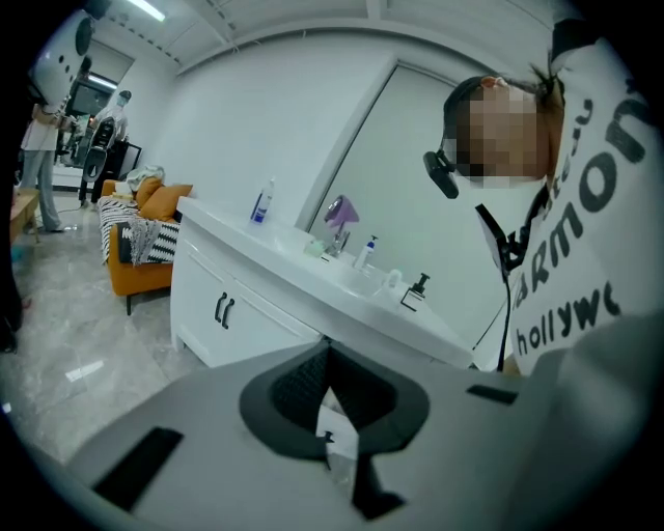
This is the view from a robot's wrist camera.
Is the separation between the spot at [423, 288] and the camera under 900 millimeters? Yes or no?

Yes

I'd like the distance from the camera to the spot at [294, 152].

Around 812 millimeters

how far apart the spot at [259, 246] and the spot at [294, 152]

Around 789 millimeters

